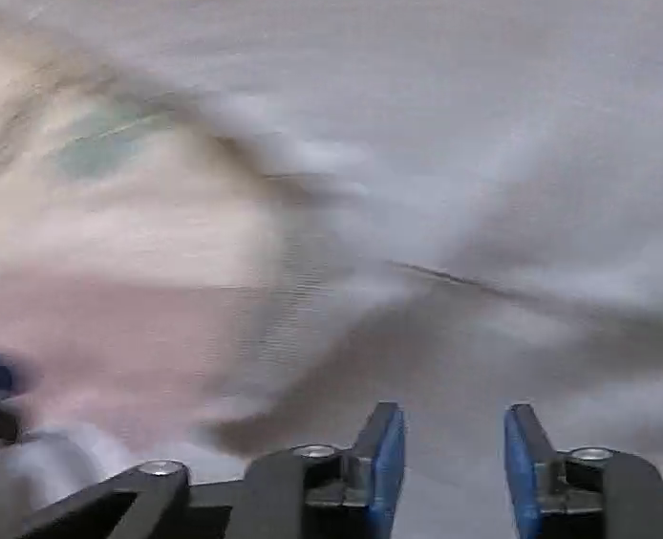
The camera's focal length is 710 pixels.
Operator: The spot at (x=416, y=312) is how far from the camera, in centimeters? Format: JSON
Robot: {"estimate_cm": 24.0}
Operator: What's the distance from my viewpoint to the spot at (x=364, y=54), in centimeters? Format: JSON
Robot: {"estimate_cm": 32.9}
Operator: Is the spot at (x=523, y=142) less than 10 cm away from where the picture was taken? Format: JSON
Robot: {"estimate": false}
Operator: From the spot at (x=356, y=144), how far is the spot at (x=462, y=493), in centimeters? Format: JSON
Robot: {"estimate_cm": 15.4}
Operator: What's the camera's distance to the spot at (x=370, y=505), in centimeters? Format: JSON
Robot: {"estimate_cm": 9.3}
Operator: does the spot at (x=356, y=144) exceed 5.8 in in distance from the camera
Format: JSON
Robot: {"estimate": true}
